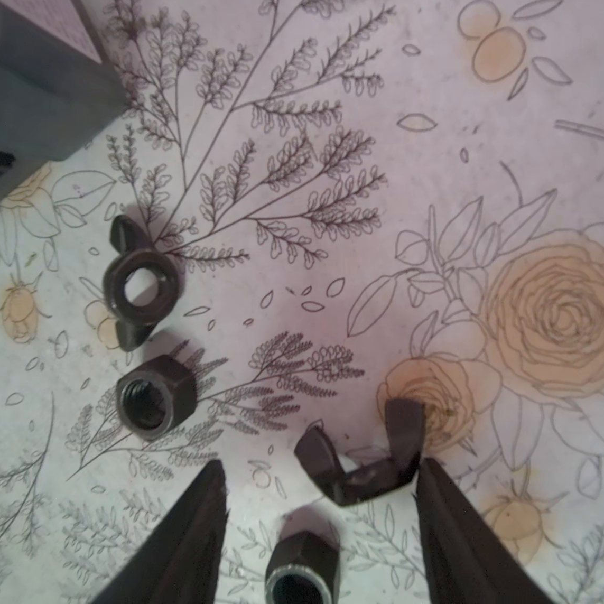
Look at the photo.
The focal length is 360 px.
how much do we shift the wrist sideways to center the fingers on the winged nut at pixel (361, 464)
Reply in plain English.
In the left-right direction, the winged nut at pixel (361, 464) is displaced from the claw by 0.013 metres to the right.
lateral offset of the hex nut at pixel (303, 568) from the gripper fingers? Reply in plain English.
Compared with the fingertips, the hex nut at pixel (303, 568) sits off to the side by 0.004 metres to the left.
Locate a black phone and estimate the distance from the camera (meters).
I can't tell, because I don't see any black phone.
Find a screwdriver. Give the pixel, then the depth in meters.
No screwdriver in view, so I can't say.
